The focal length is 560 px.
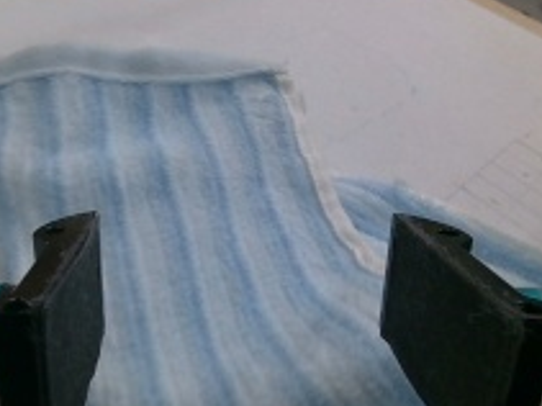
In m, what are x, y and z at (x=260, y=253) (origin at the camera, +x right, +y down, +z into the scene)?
(-0.004, 0.018, 0.198)

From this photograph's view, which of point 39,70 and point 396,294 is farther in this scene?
point 39,70

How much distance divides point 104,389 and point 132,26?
0.233m

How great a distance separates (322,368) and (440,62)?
30.3 centimetres

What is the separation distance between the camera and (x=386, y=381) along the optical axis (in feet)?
0.543

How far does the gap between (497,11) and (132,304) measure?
0.496 metres

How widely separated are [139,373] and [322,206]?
9.9cm

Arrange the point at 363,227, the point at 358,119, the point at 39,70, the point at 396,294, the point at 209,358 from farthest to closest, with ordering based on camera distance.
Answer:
1. the point at 358,119
2. the point at 363,227
3. the point at 39,70
4. the point at 209,358
5. the point at 396,294

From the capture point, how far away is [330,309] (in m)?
0.187

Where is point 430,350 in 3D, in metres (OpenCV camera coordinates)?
(0.024, 0.023, 0.091)

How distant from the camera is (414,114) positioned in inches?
13.56

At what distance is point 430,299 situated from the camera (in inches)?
3.62

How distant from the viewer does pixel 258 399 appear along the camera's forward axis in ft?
0.513

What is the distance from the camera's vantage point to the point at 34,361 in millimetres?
66

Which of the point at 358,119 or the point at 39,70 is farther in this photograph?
the point at 358,119

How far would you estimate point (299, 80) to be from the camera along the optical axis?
0.333 meters

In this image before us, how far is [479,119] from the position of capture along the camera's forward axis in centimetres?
36.4

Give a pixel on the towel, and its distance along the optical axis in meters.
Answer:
[199, 242], 0.191 meters
